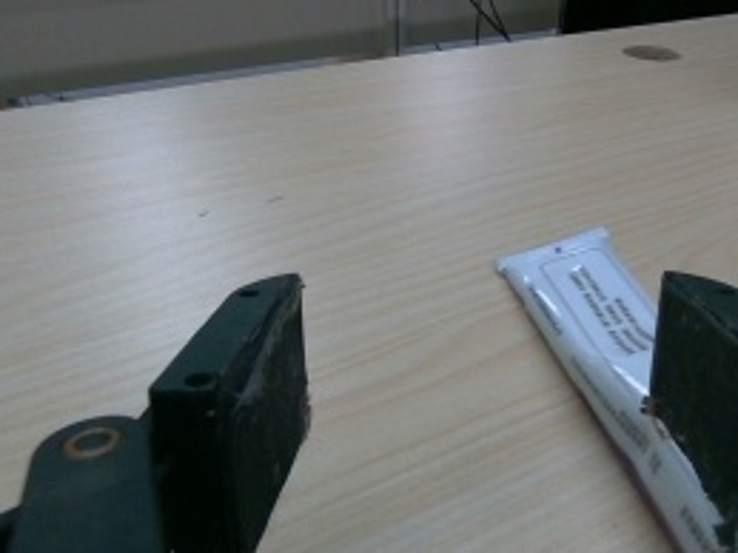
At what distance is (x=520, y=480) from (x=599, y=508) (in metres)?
0.021

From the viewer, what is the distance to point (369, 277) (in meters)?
0.243

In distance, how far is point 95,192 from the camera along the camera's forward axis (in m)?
0.315

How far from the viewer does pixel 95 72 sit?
1.465m

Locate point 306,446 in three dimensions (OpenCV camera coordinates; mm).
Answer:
(-17, 48, 177)

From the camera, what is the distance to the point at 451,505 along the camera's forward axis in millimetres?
157

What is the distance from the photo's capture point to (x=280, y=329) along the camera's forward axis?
0.090 meters

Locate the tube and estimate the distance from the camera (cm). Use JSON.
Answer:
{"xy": [605, 343], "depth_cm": 17.7}

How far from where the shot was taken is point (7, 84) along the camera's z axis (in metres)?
1.410

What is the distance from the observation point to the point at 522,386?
190mm

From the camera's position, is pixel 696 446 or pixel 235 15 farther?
pixel 235 15

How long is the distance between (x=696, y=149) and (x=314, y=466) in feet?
0.947

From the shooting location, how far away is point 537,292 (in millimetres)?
211

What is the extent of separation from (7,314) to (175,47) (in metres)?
1.421

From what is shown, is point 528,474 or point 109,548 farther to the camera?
point 528,474

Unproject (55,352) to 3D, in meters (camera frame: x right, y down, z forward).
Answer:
(-0.103, 0.025, 0.216)

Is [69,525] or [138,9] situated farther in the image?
[138,9]

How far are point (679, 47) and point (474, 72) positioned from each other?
0.207 meters
